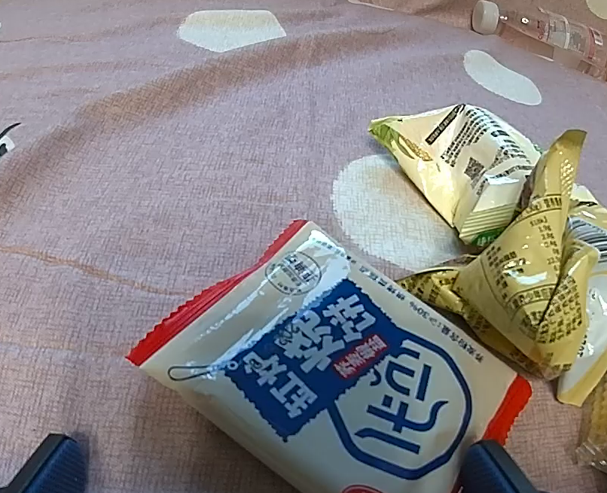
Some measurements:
The distance between the lens and pixel (x=132, y=34) is 255 millimeters.
The segment joining pixel (x=229, y=447) and pixel (x=202, y=201) has a length of 89 millimeters.
The estimated depth of pixel (x=425, y=232) from the camera is 172 millimeters.
The distance between the camera and pixel (x=202, y=201) comes out to 162 millimeters.
In this image, pixel (x=388, y=111) is behind pixel (x=95, y=422) by roughly 131 millimeters.
